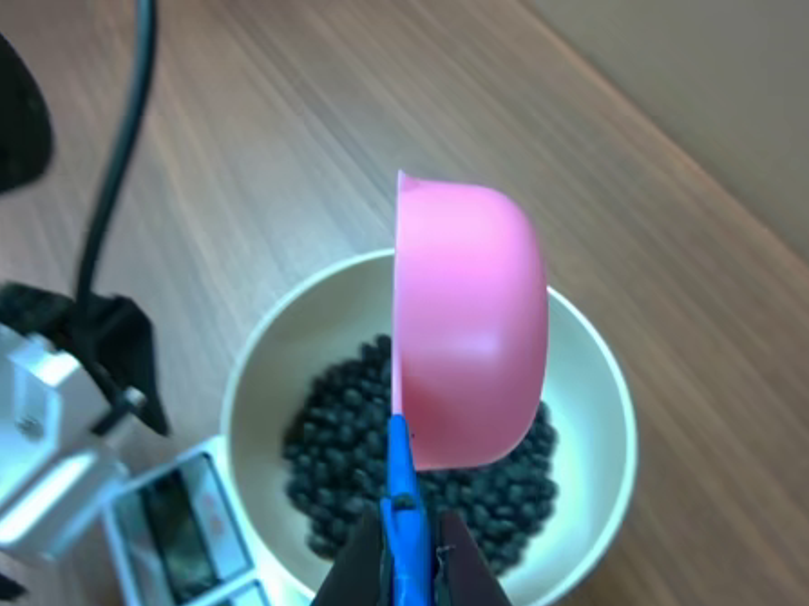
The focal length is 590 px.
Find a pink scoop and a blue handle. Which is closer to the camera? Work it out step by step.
Pink scoop: at (469, 310), depth ~ 12.4 cm
Blue handle: at (413, 554), depth ~ 7.6 cm
Comparison: 7.6 < 12.4
Closer: blue handle
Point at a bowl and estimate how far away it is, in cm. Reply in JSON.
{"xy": [333, 313], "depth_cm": 29.1}
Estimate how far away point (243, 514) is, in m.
0.217
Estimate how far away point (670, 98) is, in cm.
47.0
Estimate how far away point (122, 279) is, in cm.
39.7
